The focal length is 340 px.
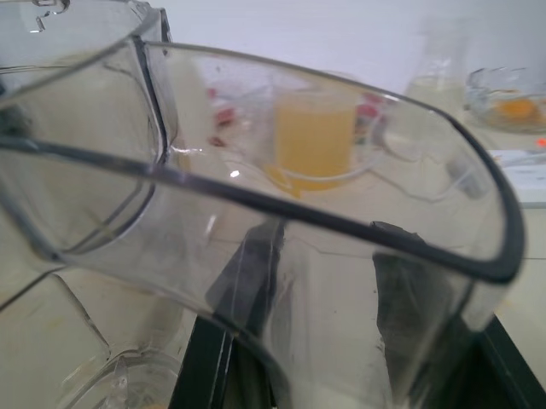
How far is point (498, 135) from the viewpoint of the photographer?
47.4 centimetres

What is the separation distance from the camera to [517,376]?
0.059 meters

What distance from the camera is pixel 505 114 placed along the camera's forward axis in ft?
1.635

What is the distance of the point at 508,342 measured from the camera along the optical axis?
0.064 metres

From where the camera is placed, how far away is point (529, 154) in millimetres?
382

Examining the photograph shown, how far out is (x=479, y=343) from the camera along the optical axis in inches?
2.54

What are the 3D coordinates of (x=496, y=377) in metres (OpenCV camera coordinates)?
(0.040, 0.031, 0.059)

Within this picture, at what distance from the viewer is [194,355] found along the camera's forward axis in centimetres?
6.0

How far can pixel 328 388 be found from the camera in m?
0.086

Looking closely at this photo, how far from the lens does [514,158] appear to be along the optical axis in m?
0.365
